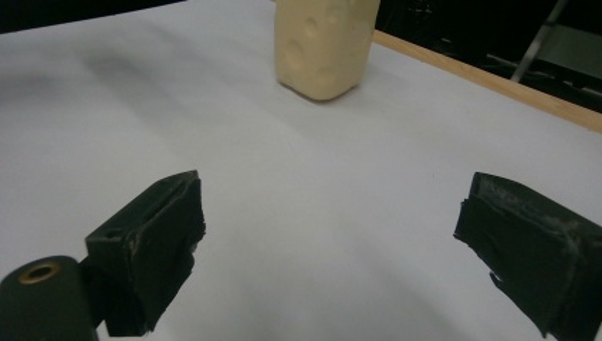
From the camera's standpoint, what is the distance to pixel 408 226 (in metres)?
0.22

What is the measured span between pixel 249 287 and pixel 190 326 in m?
0.04

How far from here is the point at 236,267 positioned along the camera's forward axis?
194mm

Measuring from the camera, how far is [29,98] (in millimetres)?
308

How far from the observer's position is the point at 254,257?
0.20m

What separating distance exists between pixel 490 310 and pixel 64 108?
39.2cm

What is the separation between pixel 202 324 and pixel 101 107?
247 millimetres

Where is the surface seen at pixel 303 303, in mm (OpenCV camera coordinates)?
(2, 78, 180)

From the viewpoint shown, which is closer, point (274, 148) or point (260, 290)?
point (260, 290)

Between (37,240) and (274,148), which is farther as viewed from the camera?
(274,148)

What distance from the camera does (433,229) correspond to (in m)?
0.22

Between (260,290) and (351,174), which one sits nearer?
(260,290)

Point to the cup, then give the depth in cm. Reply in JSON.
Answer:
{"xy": [325, 44], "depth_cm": 28.2}

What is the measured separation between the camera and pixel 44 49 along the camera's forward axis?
1.257ft

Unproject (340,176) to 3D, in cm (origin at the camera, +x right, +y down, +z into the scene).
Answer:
(3.3, 0.6, 25.6)

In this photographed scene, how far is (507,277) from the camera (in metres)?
0.07

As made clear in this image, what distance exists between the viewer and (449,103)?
1.150 ft

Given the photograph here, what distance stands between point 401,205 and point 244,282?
0.422 feet
